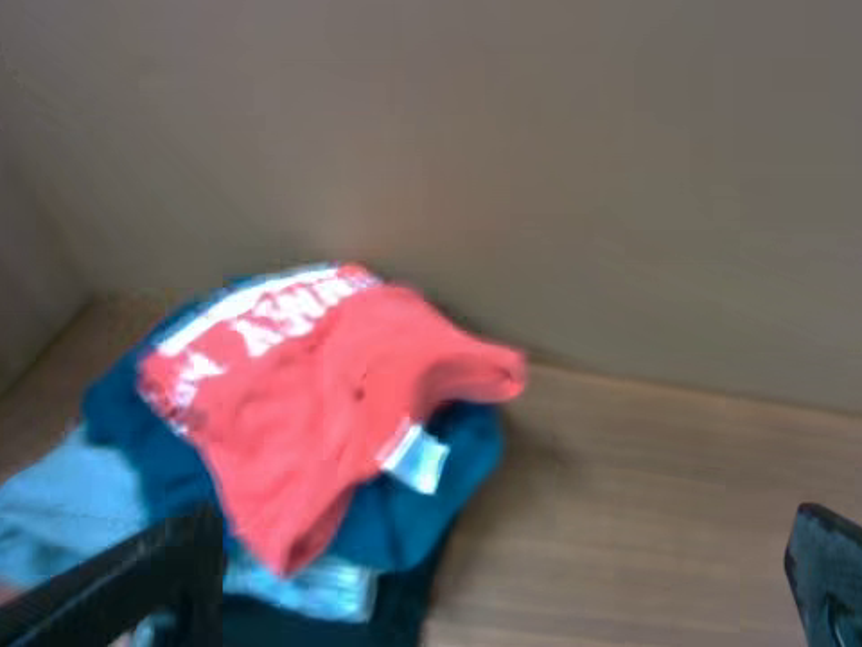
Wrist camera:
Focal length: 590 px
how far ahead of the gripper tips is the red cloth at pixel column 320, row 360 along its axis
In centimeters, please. 27.8 centimetres
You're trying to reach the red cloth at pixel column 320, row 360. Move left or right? left
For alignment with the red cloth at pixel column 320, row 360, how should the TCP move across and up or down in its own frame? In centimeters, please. 13.1 centimetres to the left, 12.6 centimetres down
